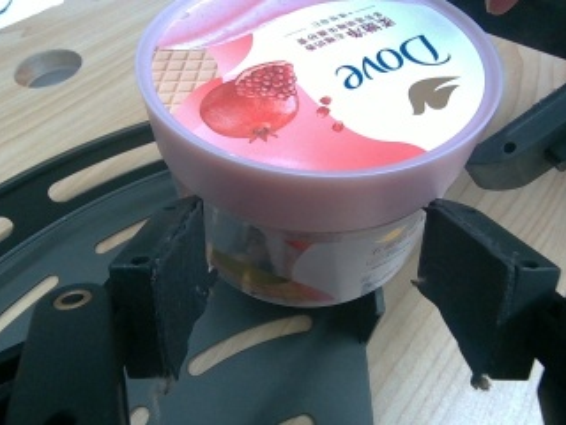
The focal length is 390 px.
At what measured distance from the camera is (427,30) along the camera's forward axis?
109mm

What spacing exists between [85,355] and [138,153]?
19.6 cm

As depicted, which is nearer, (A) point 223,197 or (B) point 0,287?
(A) point 223,197

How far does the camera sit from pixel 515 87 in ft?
0.891

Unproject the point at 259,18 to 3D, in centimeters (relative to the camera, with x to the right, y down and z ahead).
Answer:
(-0.6, -4.9, 9.7)

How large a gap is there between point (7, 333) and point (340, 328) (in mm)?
148

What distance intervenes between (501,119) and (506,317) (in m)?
0.226

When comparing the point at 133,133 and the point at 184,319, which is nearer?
the point at 184,319

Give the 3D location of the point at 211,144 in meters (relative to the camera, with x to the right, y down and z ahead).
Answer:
(-0.014, -0.013, 0.074)

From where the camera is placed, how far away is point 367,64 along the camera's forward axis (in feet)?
0.292

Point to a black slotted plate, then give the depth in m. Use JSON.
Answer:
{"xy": [11, 257], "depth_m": 0.188}

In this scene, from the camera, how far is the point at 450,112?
0.264 feet

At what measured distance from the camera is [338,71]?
0.285 ft

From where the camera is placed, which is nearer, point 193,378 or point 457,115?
point 457,115

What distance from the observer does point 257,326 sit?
0.170 meters

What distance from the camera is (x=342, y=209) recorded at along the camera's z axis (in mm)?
74

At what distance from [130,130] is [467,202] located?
18.3 centimetres

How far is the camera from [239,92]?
0.082m
